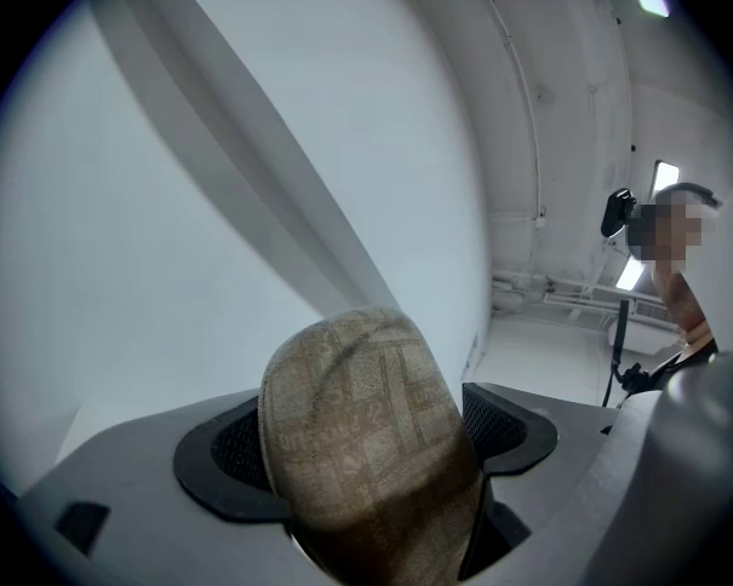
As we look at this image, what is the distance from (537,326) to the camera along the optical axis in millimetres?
2200

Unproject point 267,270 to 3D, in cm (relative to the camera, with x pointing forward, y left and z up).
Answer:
(47.4, 27.7, 6.3)

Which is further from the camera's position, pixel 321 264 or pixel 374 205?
pixel 321 264

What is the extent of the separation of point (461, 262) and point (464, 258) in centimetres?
8.4

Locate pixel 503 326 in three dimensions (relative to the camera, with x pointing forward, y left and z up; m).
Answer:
(2.511, -2.211, -0.530)

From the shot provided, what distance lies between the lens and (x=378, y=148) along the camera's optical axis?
0.441 m

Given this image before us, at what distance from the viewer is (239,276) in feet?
1.379

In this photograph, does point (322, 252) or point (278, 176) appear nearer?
point (278, 176)

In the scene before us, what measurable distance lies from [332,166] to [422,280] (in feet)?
1.752

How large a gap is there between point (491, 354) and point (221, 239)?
3184 millimetres

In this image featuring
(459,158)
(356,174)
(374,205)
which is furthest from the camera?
(459,158)

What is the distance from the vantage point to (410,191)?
58.3 cm

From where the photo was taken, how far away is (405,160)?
0.536 meters

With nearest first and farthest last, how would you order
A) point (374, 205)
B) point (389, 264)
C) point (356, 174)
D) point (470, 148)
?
point (356, 174) → point (374, 205) → point (389, 264) → point (470, 148)

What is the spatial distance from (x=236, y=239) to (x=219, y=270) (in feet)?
0.293

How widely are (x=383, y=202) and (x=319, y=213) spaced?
18.3 centimetres

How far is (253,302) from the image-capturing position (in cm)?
45.6

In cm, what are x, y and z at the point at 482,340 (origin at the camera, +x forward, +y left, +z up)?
(230.8, -166.9, -68.3)

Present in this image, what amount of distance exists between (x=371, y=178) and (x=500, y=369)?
294.0 cm

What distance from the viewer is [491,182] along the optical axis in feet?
4.678

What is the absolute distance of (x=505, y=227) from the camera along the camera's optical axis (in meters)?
1.677

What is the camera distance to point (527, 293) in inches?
80.06

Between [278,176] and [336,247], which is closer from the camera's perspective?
[278,176]
